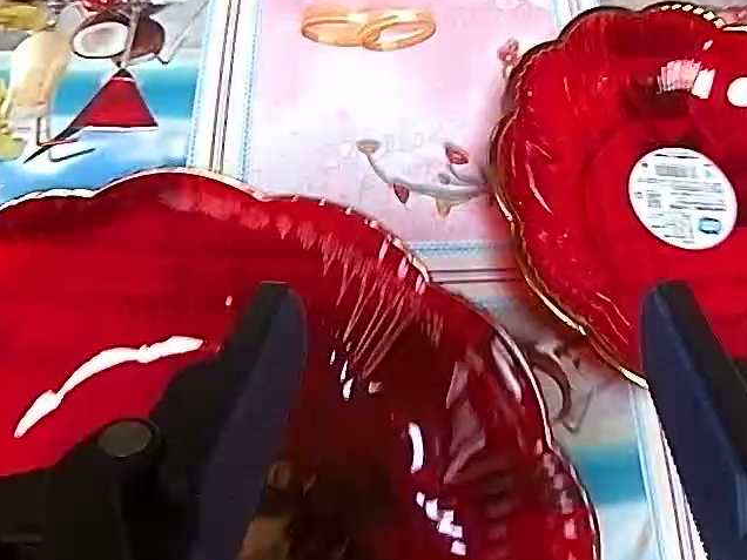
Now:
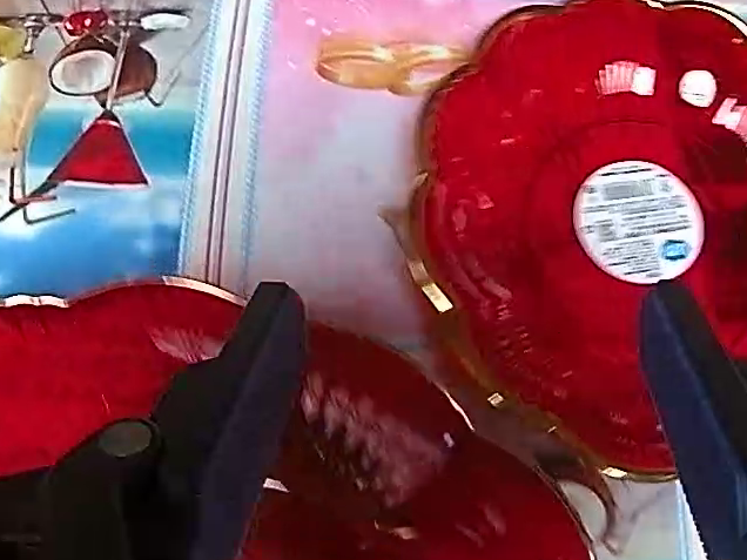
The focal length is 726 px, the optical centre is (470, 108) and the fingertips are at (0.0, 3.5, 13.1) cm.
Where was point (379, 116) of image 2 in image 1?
[357, 68]
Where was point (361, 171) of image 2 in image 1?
[343, 111]
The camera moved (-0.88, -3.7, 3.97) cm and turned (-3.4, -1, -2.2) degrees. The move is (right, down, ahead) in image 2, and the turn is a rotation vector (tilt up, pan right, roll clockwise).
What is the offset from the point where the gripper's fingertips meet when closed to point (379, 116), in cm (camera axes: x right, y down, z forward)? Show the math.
In image 1: (357, 68)
Lens distortion: small
Corrected for the turn = (357, 68) rotated by (3.4, 1, 2.2) degrees = (372, 21)
Shift in y = 21 - 116 = -95 px
Pixels from centre = 21 - 108 = -87 px
Depth = (focal length * move down - pixels from centre * move ahead) / shift = (726 * (-3.7) - (-87) * 3.97) / (-95) = (-2686.2 - (-345.39)) / (-95) = -2340.81 / (-95) = 24.6 cm
Right of the camera = (x - centre x) * depth / focal length = (379 - 470) * 24.6 / 726 = -3.1 cm
Down from the camera = (y - centre y) * depth / focal length = (116 - 108) * 24.6 / 726 = 0.3 cm
Offset = (right, down, depth) - fingertips = (-3.1, 0.3, 24.6) - (0.0, 3.5, 13.1) = (-3.1, -3.2, 11.5) cm
Would closing now pinch that exact spot? no
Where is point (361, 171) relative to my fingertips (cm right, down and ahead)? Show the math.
In image 1: (343, 111)
Lens distortion: small
Corrected for the turn = (343, 111) rotated by (3.4, 1, 2.2) degrees = (357, 63)
Shift in y = 63 - 171 = -108 px
Pixels from centre = 63 - 108 = -45 px
Depth = (focal length * move down - pixels from centre * move ahead) / shift = (726 * (-3.7) - (-45) * 3.97) / (-108) = (-2686.2 - (-178.65)) / (-108) = -2507.55 / (-108) = 23.2 cm
Right of the camera = (x - centre x) * depth / focal length = (361 - 470) * 23.2 / 726 = -3.5 cm
Down from the camera = (y - centre y) * depth / focal length = (171 - 108) * 23.2 / 726 = 2.0 cm
Offset = (right, down, depth) - fingertips = (-3.5, 2.0, 23.2) - (0.0, 3.5, 13.1) = (-3.5, -1.5, 10.1) cm
Would closing now pinch that exact spot? no
